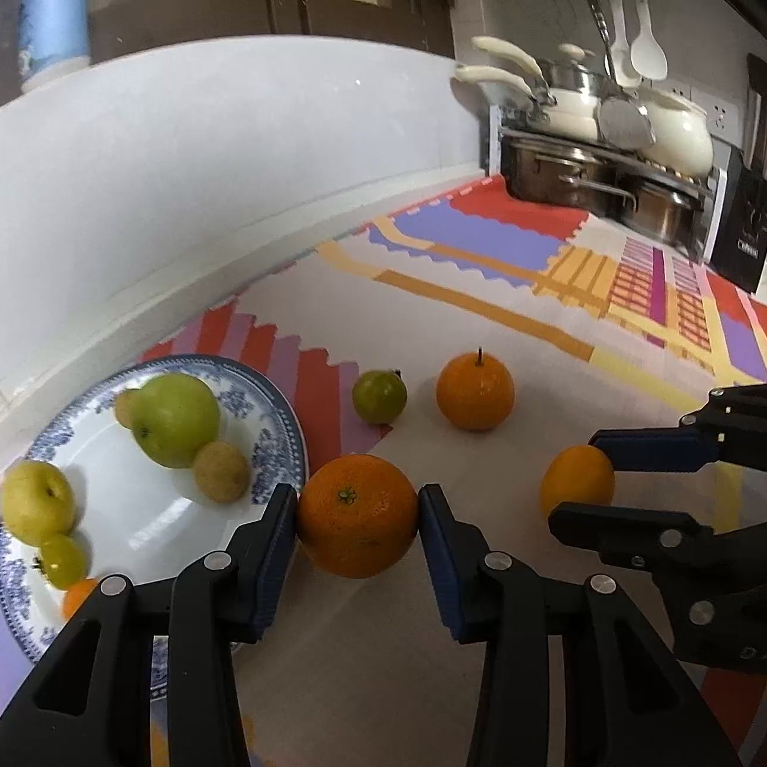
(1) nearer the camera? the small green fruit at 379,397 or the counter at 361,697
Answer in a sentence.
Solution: Of the counter and the small green fruit at 379,397, the one nearer the lens is the counter.
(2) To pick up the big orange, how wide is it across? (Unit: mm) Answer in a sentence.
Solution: The big orange is roughly 38 mm across.
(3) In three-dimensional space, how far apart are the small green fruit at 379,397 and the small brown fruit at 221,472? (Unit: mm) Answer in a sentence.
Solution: The segment joining the small green fruit at 379,397 and the small brown fruit at 221,472 has a length of 83 mm.
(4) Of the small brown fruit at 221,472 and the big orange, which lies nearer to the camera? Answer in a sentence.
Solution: Between the small brown fruit at 221,472 and the big orange, the one more in the foreground is the big orange.
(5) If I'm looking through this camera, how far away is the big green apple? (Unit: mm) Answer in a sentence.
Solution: The distance between the camera and the big green apple comes out to 152 mm.
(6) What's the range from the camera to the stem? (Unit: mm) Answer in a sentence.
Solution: The stem has a depth from the camera of 165 mm.
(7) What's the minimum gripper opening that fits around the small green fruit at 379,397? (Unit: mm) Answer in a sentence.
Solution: The width across the small green fruit at 379,397 works out to 28 mm.
